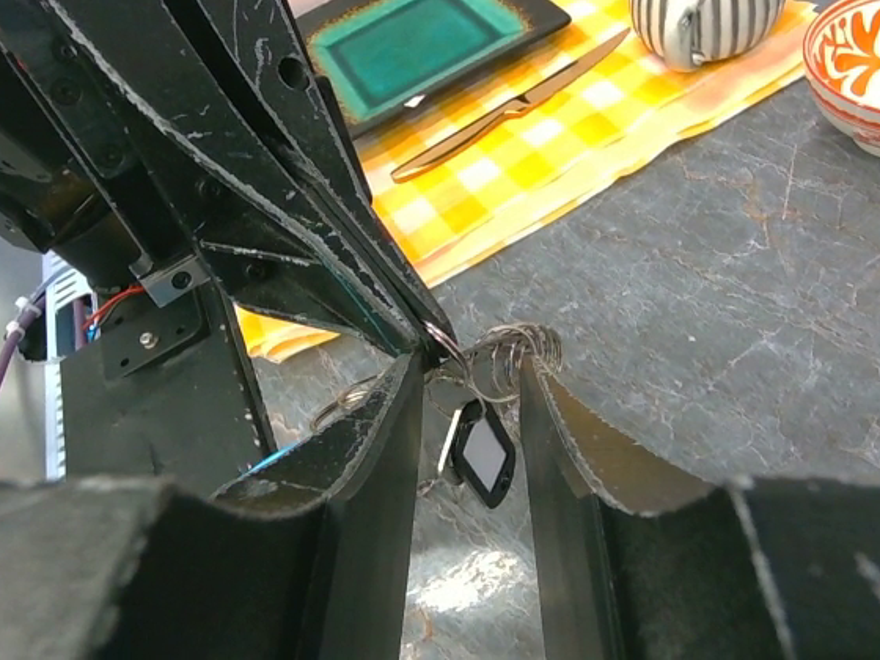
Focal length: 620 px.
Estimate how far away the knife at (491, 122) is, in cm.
46.6
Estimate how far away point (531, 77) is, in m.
0.464
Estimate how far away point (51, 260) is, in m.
0.490
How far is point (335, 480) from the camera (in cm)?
7.9
